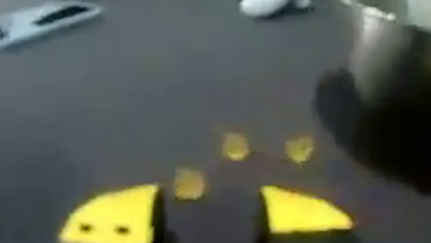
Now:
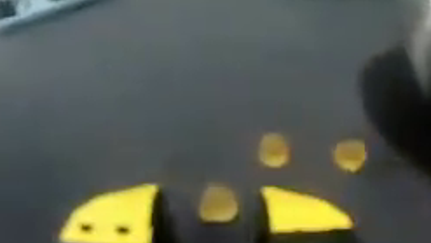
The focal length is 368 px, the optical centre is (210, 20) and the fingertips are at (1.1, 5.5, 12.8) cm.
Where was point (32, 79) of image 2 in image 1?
[26, 93]
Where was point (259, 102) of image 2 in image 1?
[227, 113]
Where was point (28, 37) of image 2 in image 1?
[20, 56]
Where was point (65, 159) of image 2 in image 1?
[59, 162]
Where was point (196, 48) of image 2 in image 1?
[170, 67]
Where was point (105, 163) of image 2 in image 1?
[94, 168]
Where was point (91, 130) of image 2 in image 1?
[81, 138]
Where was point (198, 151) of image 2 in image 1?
[173, 152]
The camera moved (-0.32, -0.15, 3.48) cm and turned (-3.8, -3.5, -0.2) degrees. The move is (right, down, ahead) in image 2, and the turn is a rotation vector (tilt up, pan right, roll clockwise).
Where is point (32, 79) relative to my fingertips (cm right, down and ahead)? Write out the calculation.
In image 1: (26, 93)
Lens distortion: too large to triangulate
Estimated depth ~ 22.4 cm
Right of the camera ~ -11.9 cm
Down from the camera ~ 3.9 cm
From the fingertips = (right, down, depth) - fingertips = (-11.9, 3.9, 22.4) - (1.1, 5.5, 12.8) = (-13.0, -1.6, 9.6) cm
Between the fingers? no
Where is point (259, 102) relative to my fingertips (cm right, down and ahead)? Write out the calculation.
In image 1: (227, 113)
Lens distortion: small
With the camera's turn undone = (227, 113) rotated by (3.8, 3.5, 0.2) degrees = (249, 88)
Shift in y = 88 - 102 = -14 px
Pixels from centre = 88 - 20 = 68 px
Depth = (focal length * move down - pixels from centre * move ahead) / shift = (368 * (-0.15) - 68 * 3.48) / (-14) = (-55.2 - 236.64) / (-14) = -291.84 / (-14) = 20.8 cm
Right of the camera = (x - centre x) * depth / focal length = (259 - 210) * 20.8 / 368 = 2.8 cm
Down from the camera = (y - centre y) * depth / focal length = (102 - 20) * 20.8 / 368 = 4.6 cm
From the fingertips = (right, down, depth) - fingertips = (2.8, 4.6, 20.8) - (1.1, 5.5, 12.8) = (1.7, -0.9, 8.0) cm
Between the fingers? no
